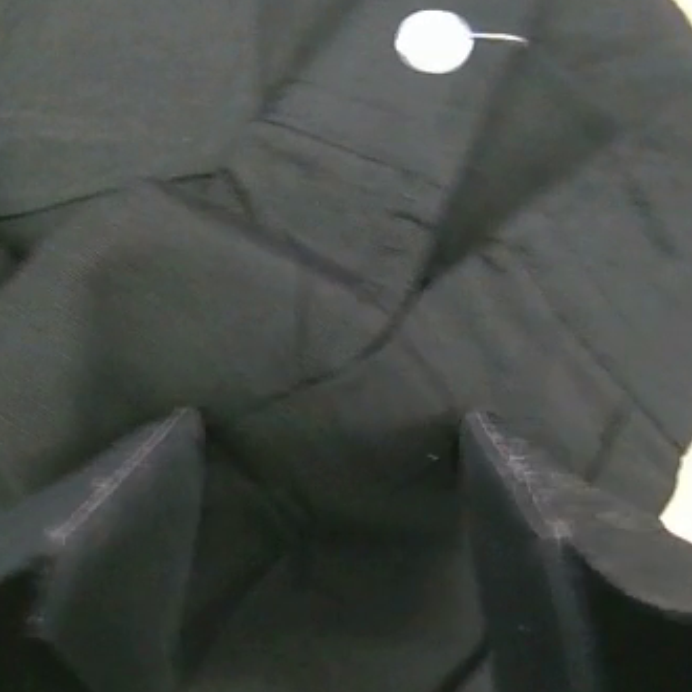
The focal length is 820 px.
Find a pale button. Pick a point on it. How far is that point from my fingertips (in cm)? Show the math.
Where the fingertips would meet: pixel (330, 428), depth ≈ 14.9 cm
Pale button: pixel (433, 42), depth ≈ 15.4 cm
Ahead = object depth - fingertip depth = 15.4 - 14.9 = 0.5 cm
Right of the fingertips ≈ 1.9 cm
Down from the fingertips ≈ -7.2 cm
Total distance = sqrt(ahead^2 + right^2 + down^2) = sqrt(0.5^2 + 1.9^2 + (-7.2)^2) = 7.5 cm
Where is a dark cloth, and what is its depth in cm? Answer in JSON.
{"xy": [70, 149], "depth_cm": 15.3}
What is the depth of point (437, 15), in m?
0.157
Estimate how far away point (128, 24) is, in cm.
16.4
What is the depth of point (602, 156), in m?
0.157
